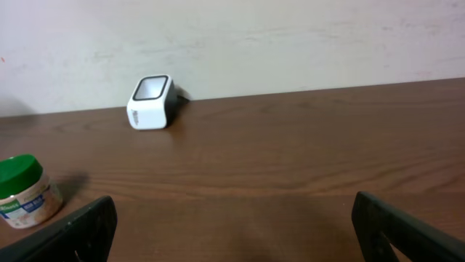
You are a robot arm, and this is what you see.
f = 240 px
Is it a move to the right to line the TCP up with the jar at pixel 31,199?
No.
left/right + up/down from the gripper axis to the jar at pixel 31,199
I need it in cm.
26.0 left, then 13.8 down
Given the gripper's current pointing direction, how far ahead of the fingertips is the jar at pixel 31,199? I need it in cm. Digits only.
16.6
